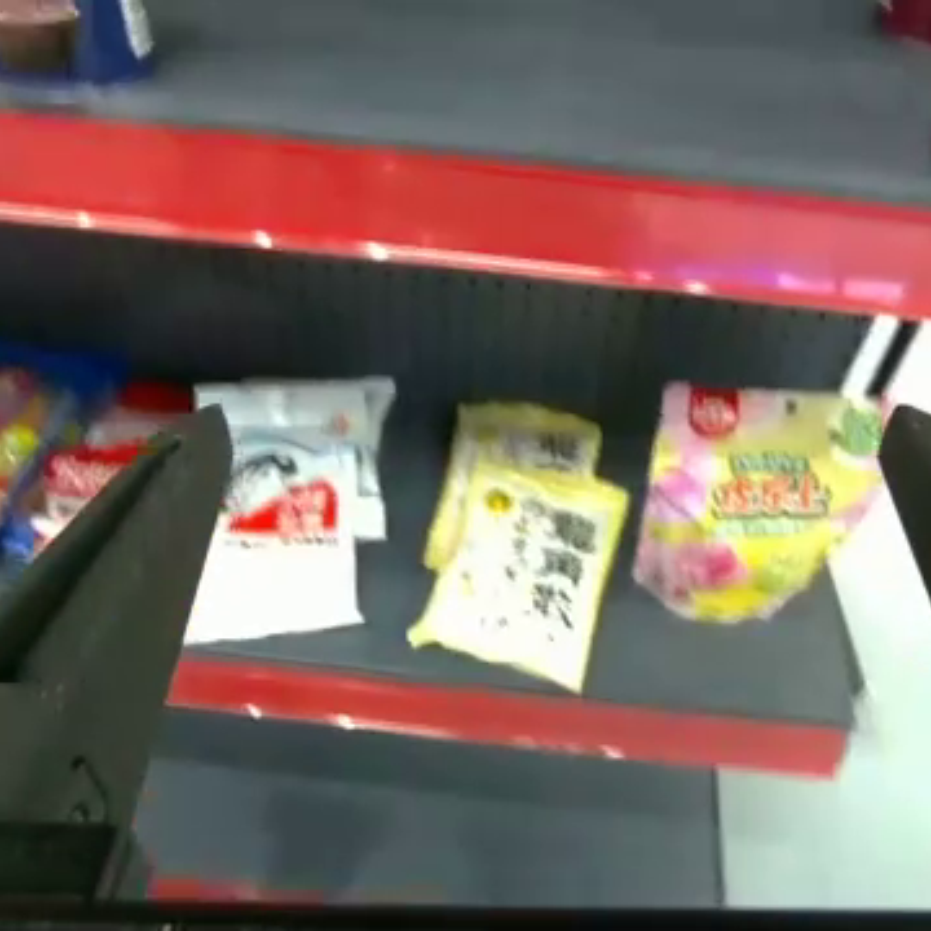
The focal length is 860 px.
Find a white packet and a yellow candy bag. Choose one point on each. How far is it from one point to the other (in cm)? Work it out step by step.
White packet: at (278, 572), depth ≈ 66.6 cm
Yellow candy bag: at (515, 603), depth ≈ 66.3 cm
Gap in the image plane ≈ 18.6 cm
Depth gap = 66.6 - 66.3 = 0.3 cm
Straight-line distance = sqrt(gap in the image plane^2 + depth gap^2) = sqrt(18.6^2 + 0.3^2) = 18.6 cm
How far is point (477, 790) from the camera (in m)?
1.004
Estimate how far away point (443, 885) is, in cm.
94.1
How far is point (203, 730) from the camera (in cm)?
102.1
